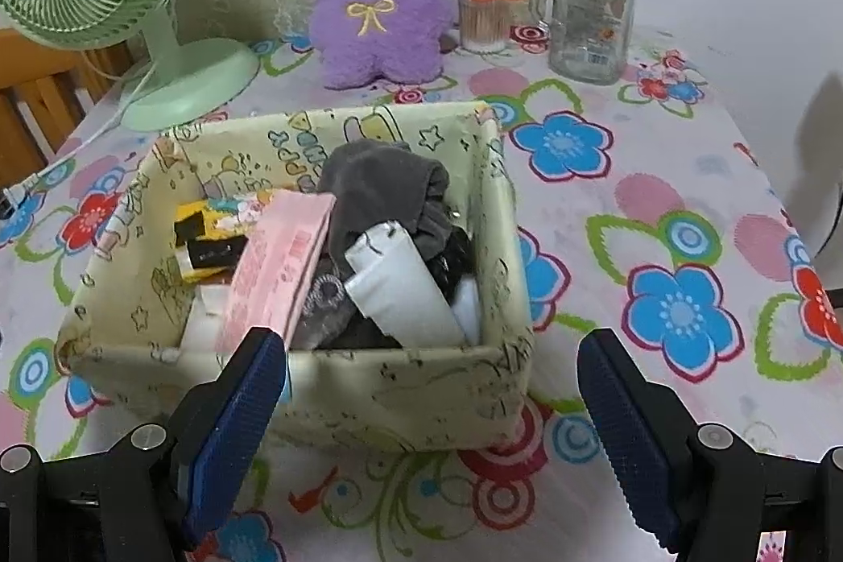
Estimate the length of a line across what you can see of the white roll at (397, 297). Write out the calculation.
Real size: about 3.2 cm
Edges: (365, 315), (432, 278)
Size in the image = sqrt((432 - 365)^2 + (315 - 278)^2) = 77 px
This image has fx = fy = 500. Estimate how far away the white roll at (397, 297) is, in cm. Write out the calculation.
Depth = focal length * real size / size in the image = 500 * 3.2 / 77 = 20.8 cm
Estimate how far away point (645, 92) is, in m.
0.441
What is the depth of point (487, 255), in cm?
21.2
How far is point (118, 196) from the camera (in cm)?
38.3
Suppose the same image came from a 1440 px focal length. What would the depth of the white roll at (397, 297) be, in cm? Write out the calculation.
Depth = focal length * real size / size in the image = 1440 * 3.2 / 77 = 59.8 cm
